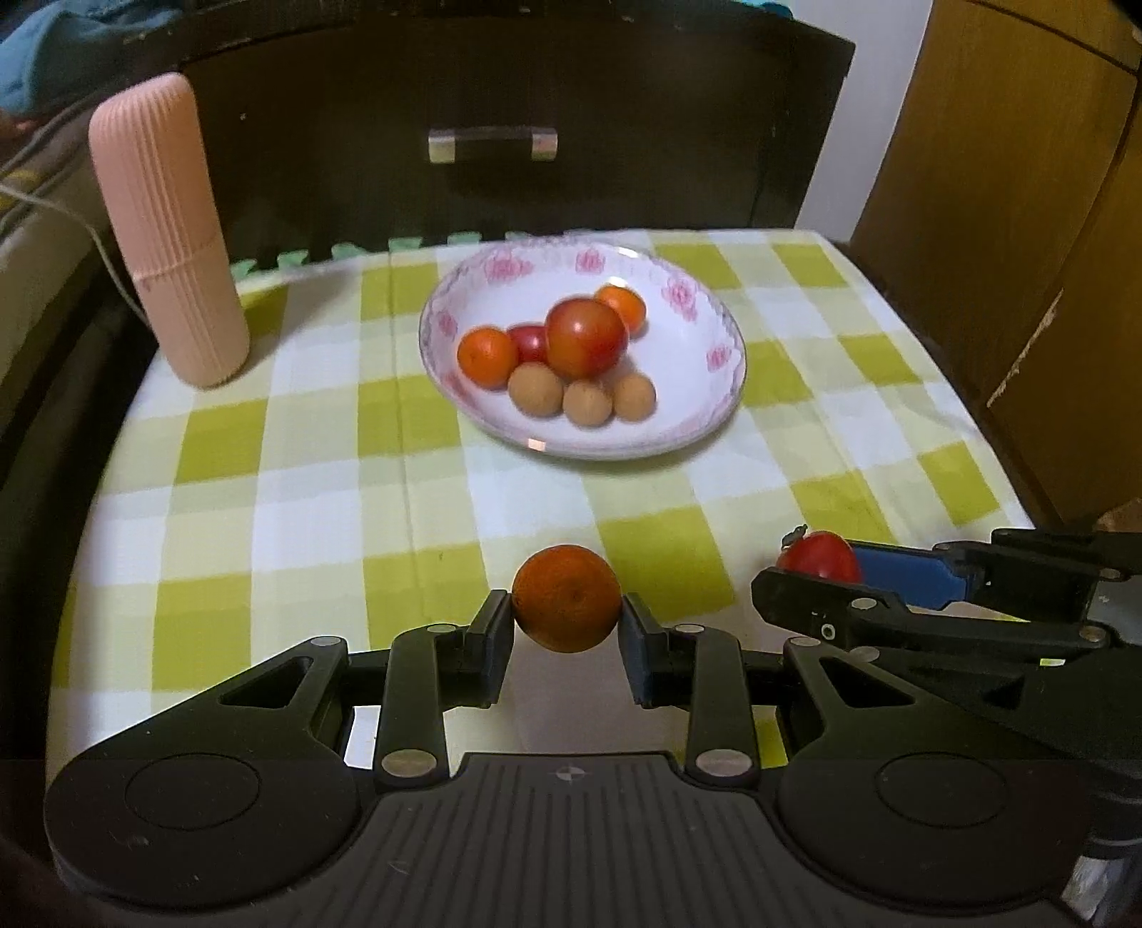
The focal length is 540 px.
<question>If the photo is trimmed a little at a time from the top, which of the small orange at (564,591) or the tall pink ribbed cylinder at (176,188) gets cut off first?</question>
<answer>The tall pink ribbed cylinder</answer>
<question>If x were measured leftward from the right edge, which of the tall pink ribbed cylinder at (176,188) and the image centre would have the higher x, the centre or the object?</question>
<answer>The object</answer>
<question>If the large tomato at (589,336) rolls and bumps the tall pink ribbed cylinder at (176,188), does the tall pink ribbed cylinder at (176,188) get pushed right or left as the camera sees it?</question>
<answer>Left</answer>
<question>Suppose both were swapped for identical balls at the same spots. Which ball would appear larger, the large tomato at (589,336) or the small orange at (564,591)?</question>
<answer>The small orange</answer>
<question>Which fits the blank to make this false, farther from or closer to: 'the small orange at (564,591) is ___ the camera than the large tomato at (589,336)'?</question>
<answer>Farther from</answer>
